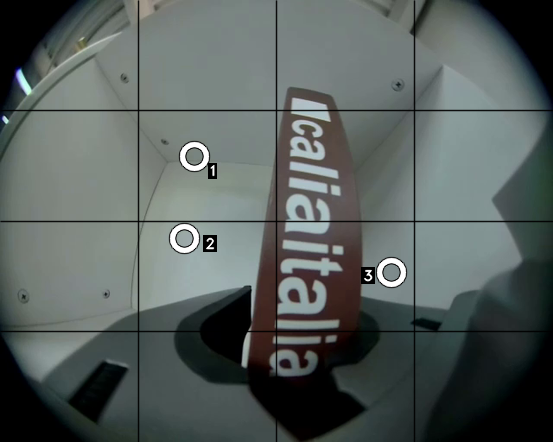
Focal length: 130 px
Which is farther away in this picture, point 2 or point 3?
point 2
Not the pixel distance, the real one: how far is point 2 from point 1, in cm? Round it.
15
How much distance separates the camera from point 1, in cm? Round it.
20
